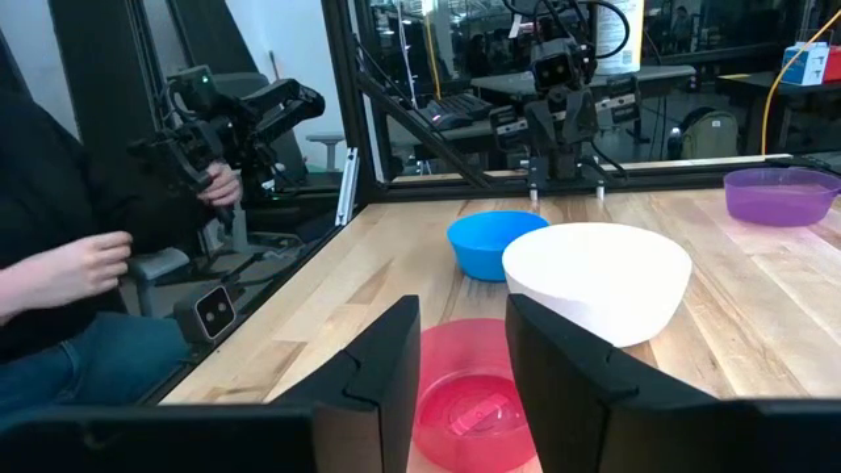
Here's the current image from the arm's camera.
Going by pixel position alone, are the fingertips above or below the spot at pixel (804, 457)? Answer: above
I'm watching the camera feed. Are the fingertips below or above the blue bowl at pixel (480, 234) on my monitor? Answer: below
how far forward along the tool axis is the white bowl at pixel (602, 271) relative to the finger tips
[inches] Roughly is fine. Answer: 12 inches
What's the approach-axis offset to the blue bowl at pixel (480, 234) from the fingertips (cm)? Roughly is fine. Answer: 42 centimetres
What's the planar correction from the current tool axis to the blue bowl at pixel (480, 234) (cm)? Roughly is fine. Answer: right: 6 centimetres and down: 13 centimetres
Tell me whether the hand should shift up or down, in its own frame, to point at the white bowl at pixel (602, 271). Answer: down
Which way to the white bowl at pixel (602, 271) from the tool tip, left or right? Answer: right
